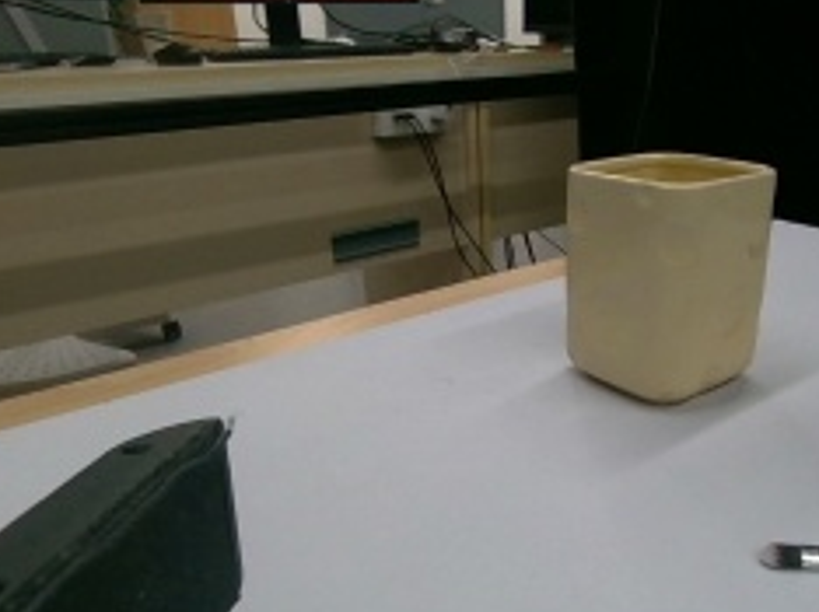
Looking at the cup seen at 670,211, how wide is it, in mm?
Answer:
97 millimetres, roughly.
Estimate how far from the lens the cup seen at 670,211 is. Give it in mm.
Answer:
That's 331 millimetres.
